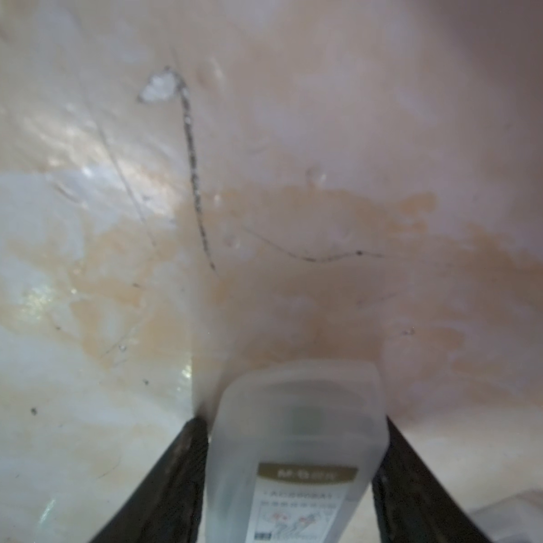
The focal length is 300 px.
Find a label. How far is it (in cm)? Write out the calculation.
Position in the image: (300, 494)
Edges: (252, 502), (340, 506)
Size in pixels = √((340 - 252)² + (506 - 502)²) = 88 px
Physical size ≈ 2.4 cm
Distance = focal length · physical size / size in pixels = 300 · 2.4 / 88 = 8.2 cm
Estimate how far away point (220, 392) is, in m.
0.090
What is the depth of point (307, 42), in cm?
4.8
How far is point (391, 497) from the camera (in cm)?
8.1
